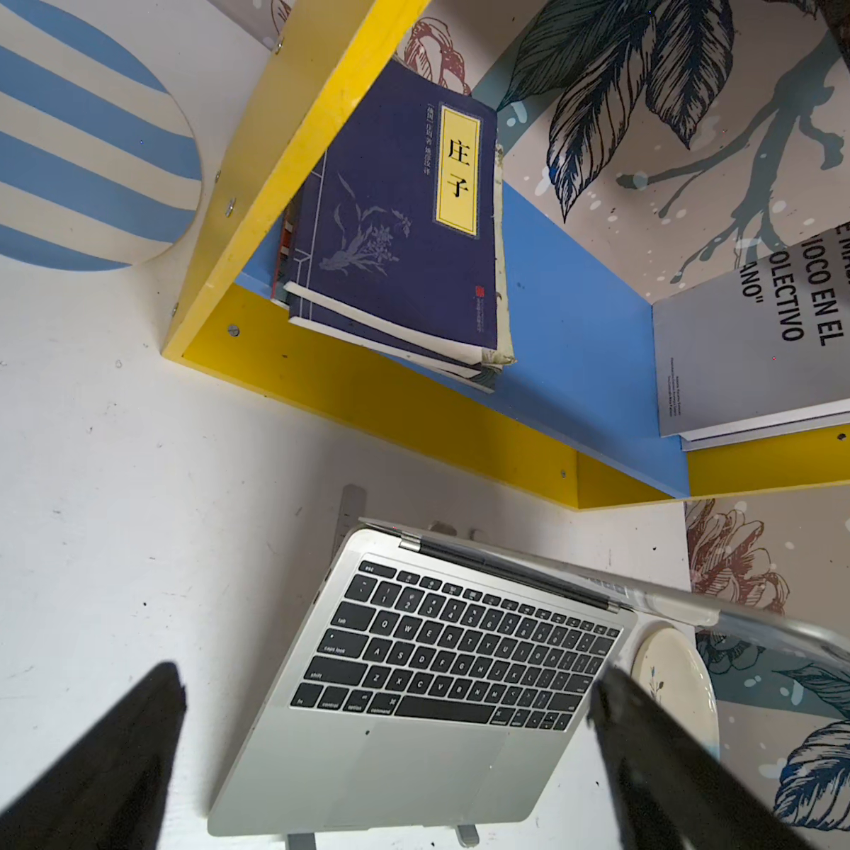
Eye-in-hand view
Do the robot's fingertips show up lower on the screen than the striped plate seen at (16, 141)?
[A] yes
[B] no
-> A
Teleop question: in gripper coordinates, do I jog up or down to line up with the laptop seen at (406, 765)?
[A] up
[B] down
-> B
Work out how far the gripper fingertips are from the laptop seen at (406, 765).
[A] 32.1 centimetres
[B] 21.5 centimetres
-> A
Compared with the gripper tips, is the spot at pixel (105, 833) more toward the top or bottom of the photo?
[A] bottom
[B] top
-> A
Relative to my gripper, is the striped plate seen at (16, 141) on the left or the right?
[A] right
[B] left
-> B
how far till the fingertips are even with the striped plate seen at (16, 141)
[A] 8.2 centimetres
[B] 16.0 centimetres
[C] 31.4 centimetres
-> C
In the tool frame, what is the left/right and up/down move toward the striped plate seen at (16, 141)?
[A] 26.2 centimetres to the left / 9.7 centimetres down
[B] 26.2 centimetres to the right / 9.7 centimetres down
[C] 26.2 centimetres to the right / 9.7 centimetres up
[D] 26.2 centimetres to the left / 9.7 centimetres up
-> D
